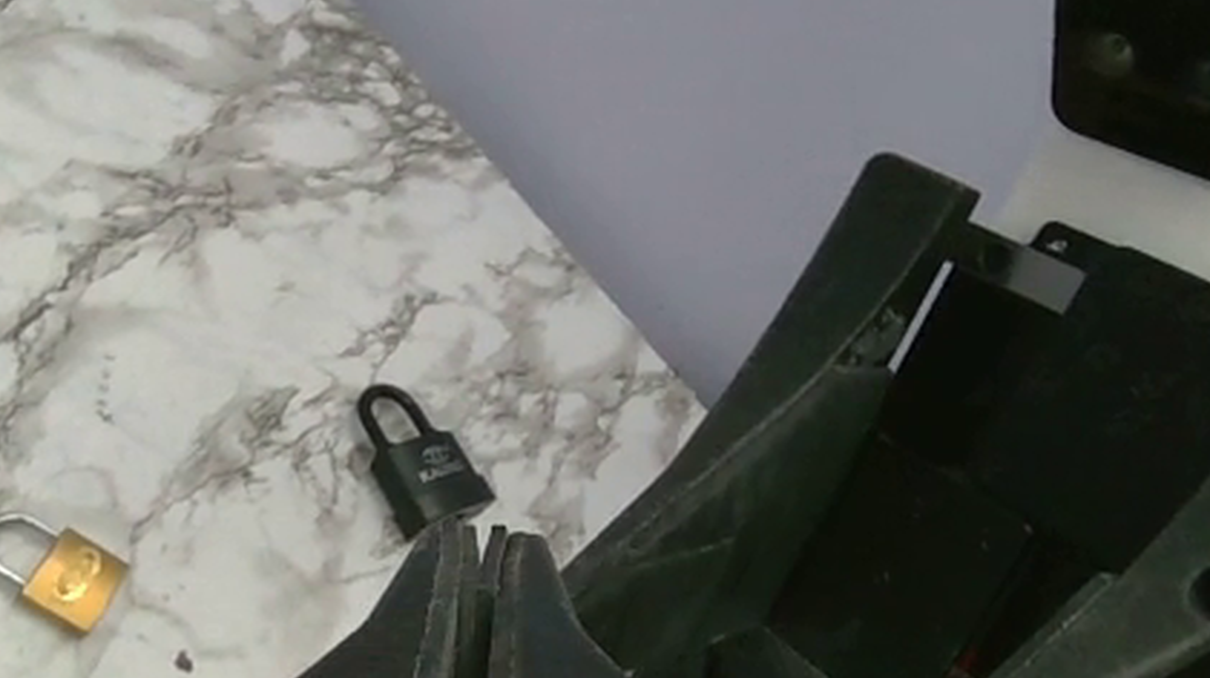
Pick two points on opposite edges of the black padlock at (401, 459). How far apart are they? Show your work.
Physical size ≈ 4.7 cm
Opposite edges: (372, 476), (448, 435)
Size in the image = sqrt((448 - 372)^2 + (476 - 435)^2) = 86 px
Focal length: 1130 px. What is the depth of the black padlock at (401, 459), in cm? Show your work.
Depth = focal length * physical size / size in the image = 1130 * 4.7 / 86 = 61.8 cm
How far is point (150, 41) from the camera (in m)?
0.668
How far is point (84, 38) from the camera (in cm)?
63.5
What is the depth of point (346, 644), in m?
0.102
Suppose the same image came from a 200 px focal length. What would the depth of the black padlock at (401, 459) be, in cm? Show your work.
Depth = focal length * physical size / size in the image = 200 * 4.7 / 86 = 10.9 cm
